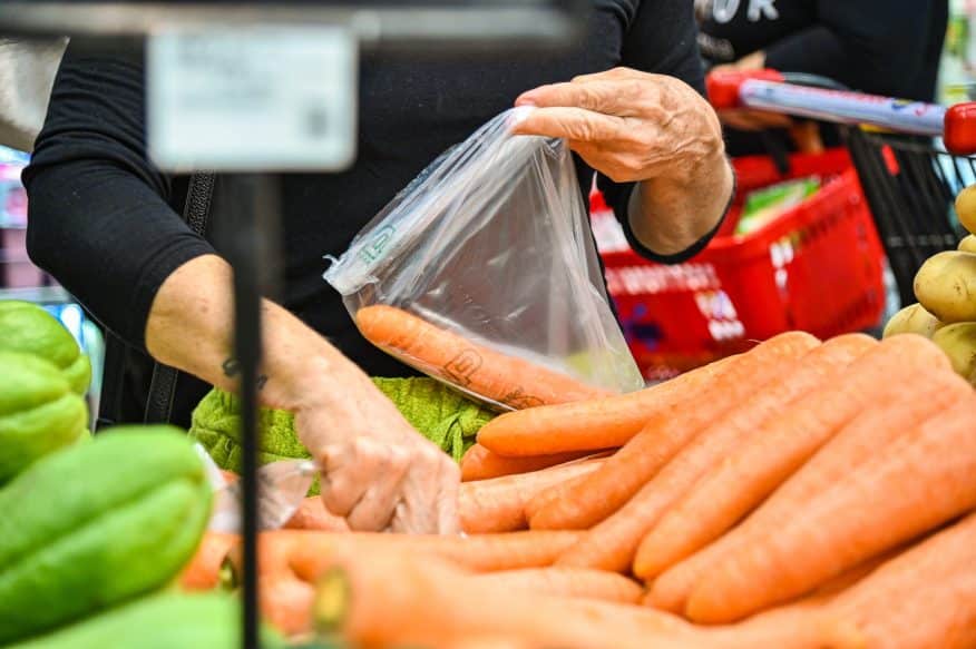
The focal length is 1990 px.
the red plastic shopping basket at (755, 274) camera distance:
2.30 m.
3D dist the orange carrot at (455, 550) to the transparent plastic bag at (491, 275):
0.31 m.
the white price tag at (253, 98) camera distance:
0.89 m.
distance between the white price tag at (253, 98) and the red plastic shopping basket at (755, 274):
1.47 m.
straight-line distance point (364, 306) to point (299, 188):
0.11 m.
depth at the orange carrot at (455, 550):
1.16 m.
larger camera distance point (276, 376) or point (364, 306):
Point (364, 306).
viewer distance to the transparent plastic bag at (491, 275):
1.43 m.
